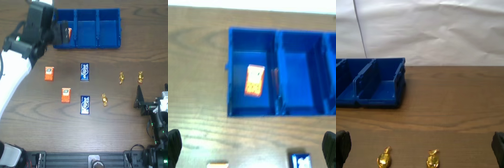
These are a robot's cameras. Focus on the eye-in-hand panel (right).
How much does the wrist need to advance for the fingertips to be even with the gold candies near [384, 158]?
3.8in.
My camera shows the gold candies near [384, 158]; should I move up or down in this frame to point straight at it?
Down.
